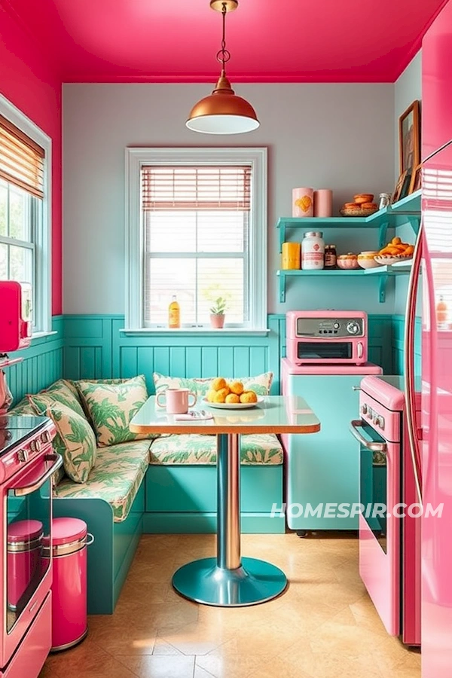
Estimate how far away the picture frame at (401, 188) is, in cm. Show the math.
Edges: (407, 169), (398, 201)
Actual size ≈ 18.8 cm
Apparent size = sqrt((407 - 398)^2 + (201 - 169)^2) = 33 px
Focal length ≈ 660 px
Distance from the camera = focal length * actual size / apparent size = 660 * 18.8 / 33 = 376.0 cm
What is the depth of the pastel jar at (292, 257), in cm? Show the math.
Edges: (290, 241), (290, 270)
Actual size ≈ 18.1 cm
Apparent size = 270 - 241 = 29 px
Distance from the camera = focal length * actual size / apparent size = 660 * 18.1 / 29 = 411.9 cm
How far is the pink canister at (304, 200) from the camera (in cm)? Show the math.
Edges: (302, 187), (302, 217)
Actual size ≈ 18.8 cm
Apparent size = 217 - 187 = 30 px
Distance from the camera = focal length * actual size / apparent size = 660 * 18.8 / 30 = 413.6 cm
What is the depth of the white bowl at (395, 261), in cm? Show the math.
Edges: (374, 260), (411, 261)
Actual size ≈ 19.6 cm
Apparent size = sqrt((411 - 374)^2 + (261 - 260)^2) = 37 px
Distance from the camera = focal length * actual size / apparent size = 660 * 19.6 / 37 = 349.6 cm
